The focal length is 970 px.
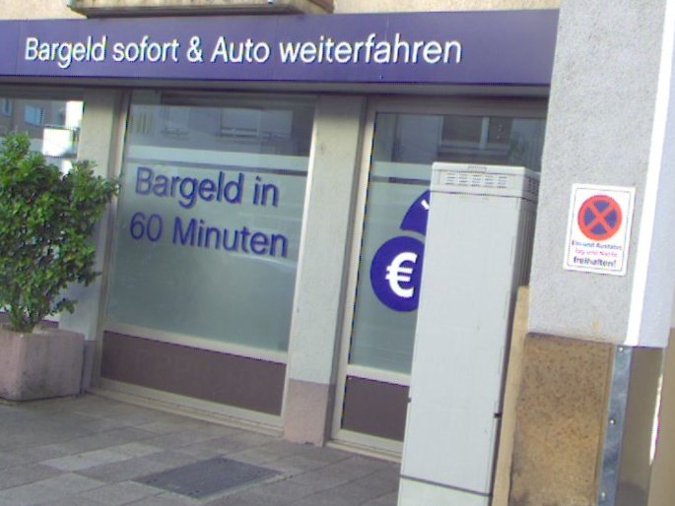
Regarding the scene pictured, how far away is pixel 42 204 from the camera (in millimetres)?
7213

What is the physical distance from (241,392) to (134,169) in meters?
2.11

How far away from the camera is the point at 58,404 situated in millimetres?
7458

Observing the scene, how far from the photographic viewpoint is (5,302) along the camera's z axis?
24.0ft

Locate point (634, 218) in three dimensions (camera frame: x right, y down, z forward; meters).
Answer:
(1.39, -0.16, 4.58)

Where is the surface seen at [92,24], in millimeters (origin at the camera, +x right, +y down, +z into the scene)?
(-1868, -1674, 7469)

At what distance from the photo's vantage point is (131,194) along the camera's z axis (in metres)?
8.15

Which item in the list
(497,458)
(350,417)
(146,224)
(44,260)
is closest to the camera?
(497,458)

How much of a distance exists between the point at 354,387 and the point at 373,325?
446 millimetres

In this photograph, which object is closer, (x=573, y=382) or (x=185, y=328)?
(x=573, y=382)

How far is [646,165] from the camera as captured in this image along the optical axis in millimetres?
4535

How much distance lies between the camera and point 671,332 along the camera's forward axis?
4798mm

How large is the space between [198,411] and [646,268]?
4.01 m

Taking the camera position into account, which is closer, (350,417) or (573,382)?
(573,382)

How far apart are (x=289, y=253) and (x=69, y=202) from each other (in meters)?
1.71

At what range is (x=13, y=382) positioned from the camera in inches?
280

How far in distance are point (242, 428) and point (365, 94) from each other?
251 cm

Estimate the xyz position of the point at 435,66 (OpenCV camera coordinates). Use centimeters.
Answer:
(61, -111, 609)

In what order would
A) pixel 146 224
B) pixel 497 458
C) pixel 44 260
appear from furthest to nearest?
pixel 146 224, pixel 44 260, pixel 497 458

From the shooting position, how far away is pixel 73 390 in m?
7.58

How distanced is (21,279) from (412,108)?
3.18 metres

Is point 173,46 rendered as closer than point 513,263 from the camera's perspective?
No

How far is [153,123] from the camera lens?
27.4 ft
